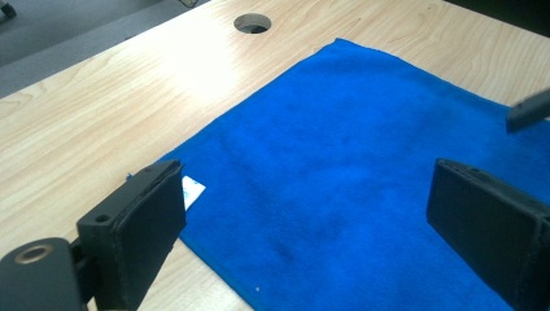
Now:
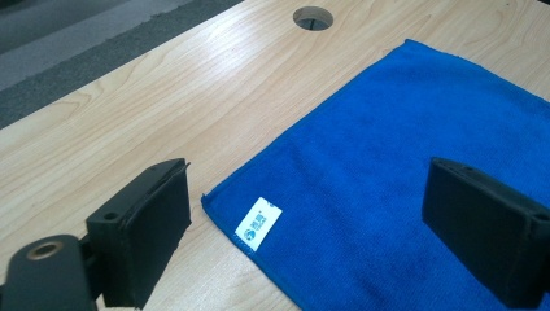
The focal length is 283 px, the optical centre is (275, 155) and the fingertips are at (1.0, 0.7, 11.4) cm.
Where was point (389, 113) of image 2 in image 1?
[314, 100]
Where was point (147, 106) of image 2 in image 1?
[87, 103]
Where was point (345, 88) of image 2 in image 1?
[276, 81]
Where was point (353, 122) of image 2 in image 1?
[280, 109]
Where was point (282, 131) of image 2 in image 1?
[213, 119]
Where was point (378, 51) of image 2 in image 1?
[310, 49]
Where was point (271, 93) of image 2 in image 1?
[206, 88]
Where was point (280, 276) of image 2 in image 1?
[199, 245]
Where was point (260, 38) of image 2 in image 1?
[201, 41]
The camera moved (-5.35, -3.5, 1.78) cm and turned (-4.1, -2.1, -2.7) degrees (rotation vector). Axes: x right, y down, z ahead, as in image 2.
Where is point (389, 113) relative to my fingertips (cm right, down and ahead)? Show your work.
Same point in image 1: (314, 100)
Lens distortion: small
Corrected for the turn = (314, 100) rotated by (4.1, 2.1, 2.7) degrees = (328, 80)
Disparity in x = 328 - 389 = -61 px
Pixels from centre = 328 - 275 = 53 px
Depth = (focal length * move right - pixels from centre * move ahead) / disparity = (283 * (-5.35) - 53 * 1.78) / (-61) = (-1514.05 - 94.34) / (-61) = -1608.39 / (-61) = 26.4 cm
Right of the camera = (x - centre x) * depth / focal length = (389 - 275) * 26.4 / 283 = 10.6 cm
Down from the camera = (y - centre y) * depth / focal length = (113 - 155) * 26.4 / 283 = -3.9 cm
Offset = (right, down, depth) - fingertips = (10.6, -3.9, 26.4) - (1.0, 0.7, 11.4) = (9.6, -4.6, 15.0) cm
Would the fingertips close on that exact spot? no
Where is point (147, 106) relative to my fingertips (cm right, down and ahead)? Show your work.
Same point in image 1: (87, 103)
Lens distortion: small
Corrected for the turn = (87, 103) rotated by (4.1, 2.1, 2.7) degrees = (102, 75)
Disparity in x = 102 - 147 = -45 px
Pixels from centre = 102 - 275 = -173 px
Depth = (focal length * move right - pixels from centre * move ahead) / disparity = (283 * (-5.35) - (-173) * 1.78) / (-45) = (-1514.05 - (-307.94)) / (-45) = -1206.11 / (-45) = 26.8 cm
Right of the camera = (x - centre x) * depth / focal length = (147 - 275) * 26.8 / 283 = -12.1 cm
Down from the camera = (y - centre y) * depth / focal length = (106 - 155) * 26.8 / 283 = -4.6 cm
Offset = (right, down, depth) - fingertips = (-12.1, -4.6, 26.8) - (1.0, 0.7, 11.4) = (-13.1, -5.3, 15.4) cm
Would the fingertips close on that exact spot? no
